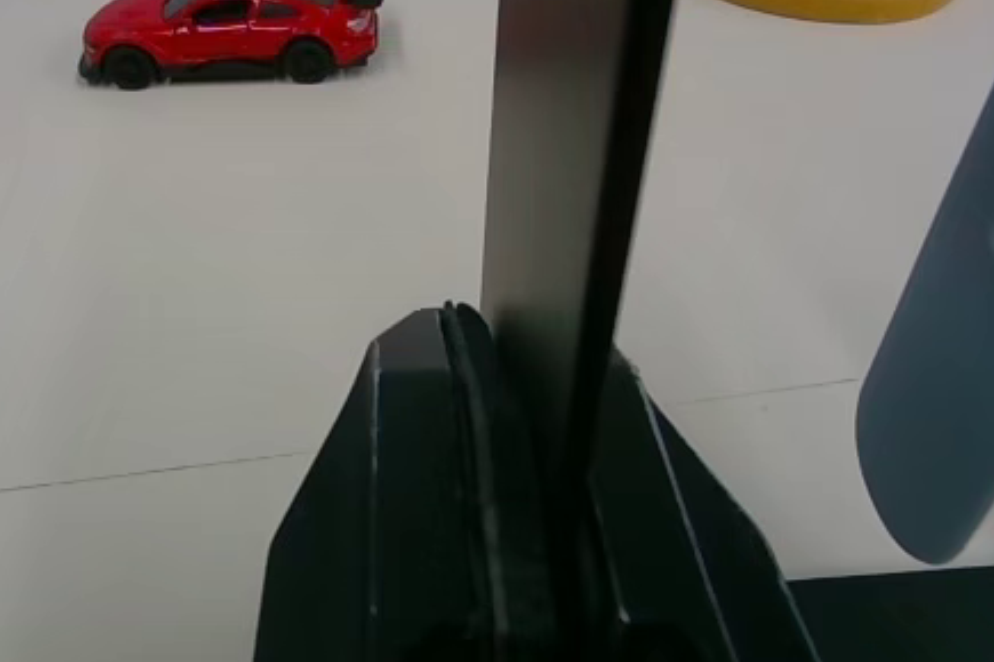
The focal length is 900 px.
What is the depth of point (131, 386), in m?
0.199
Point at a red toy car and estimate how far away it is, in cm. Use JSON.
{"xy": [307, 23], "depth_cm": 29.7}
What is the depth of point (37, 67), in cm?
31.7
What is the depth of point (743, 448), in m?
0.181
